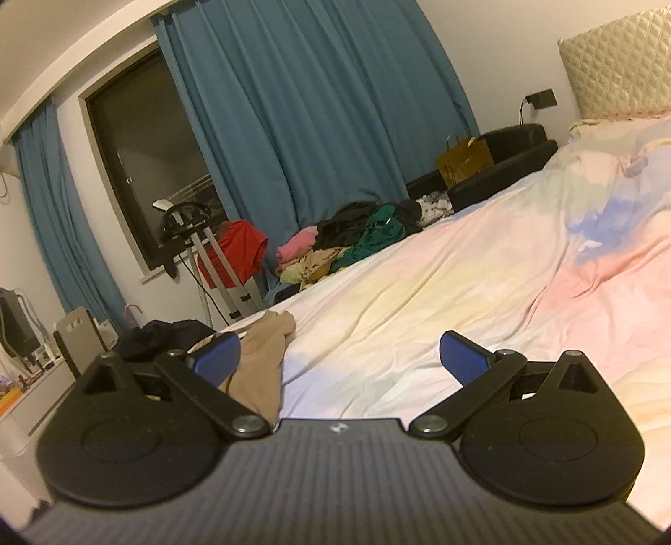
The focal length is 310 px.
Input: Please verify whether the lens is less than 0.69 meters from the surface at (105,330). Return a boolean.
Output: false
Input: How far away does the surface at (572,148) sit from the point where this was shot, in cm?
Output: About 75.5 centimeters.
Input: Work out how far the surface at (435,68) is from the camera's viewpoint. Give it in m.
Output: Close to 1.661 meters.
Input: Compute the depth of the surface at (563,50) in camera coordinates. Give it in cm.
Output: About 76.7 centimeters from the camera.
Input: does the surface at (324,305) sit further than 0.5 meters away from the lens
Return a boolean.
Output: true
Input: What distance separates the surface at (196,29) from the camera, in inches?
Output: It's roughly 52.6 inches from the lens.
